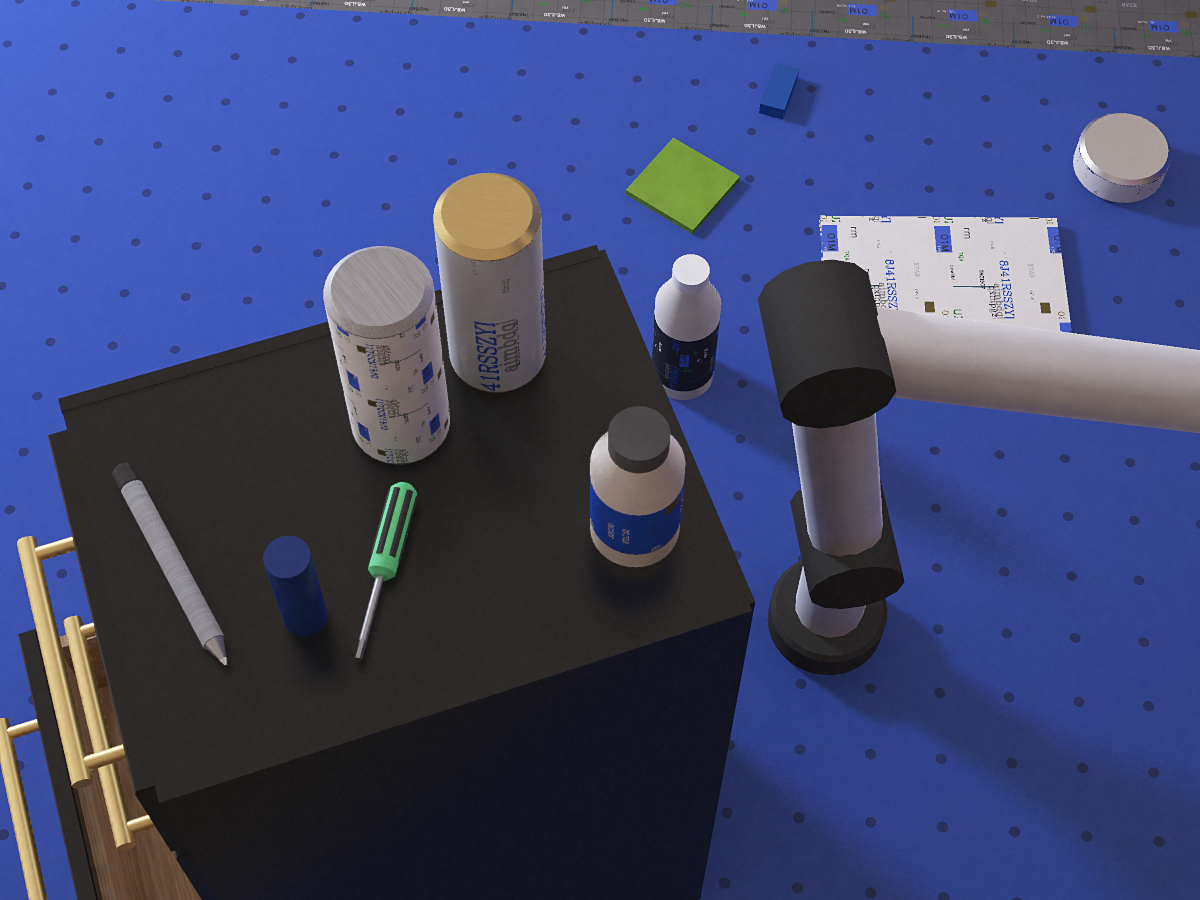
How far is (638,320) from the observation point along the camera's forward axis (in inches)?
67.74

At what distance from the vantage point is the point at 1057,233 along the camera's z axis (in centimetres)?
175.6

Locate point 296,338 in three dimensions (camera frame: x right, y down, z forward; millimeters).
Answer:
(-168, -62, 1061)

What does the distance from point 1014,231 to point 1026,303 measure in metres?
0.079

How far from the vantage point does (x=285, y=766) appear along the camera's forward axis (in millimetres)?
947

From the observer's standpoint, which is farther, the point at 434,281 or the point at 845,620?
the point at 434,281

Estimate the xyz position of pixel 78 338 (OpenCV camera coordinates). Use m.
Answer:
(-0.465, -0.099, 1.708)

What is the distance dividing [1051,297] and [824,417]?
609 mm

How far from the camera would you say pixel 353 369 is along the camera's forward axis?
3.090 feet

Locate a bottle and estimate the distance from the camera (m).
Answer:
(686, 329), 1.581 m

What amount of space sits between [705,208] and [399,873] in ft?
2.667

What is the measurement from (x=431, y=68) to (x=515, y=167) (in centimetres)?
14.6

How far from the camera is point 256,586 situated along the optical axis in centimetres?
98.8

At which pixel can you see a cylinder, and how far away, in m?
(295,585), 0.923 m

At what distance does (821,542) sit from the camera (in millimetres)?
1395

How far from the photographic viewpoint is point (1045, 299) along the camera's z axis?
172.1 centimetres

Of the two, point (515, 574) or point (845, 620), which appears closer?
point (515, 574)

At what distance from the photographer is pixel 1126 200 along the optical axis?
1777 millimetres

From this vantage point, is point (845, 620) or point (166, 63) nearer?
point (845, 620)
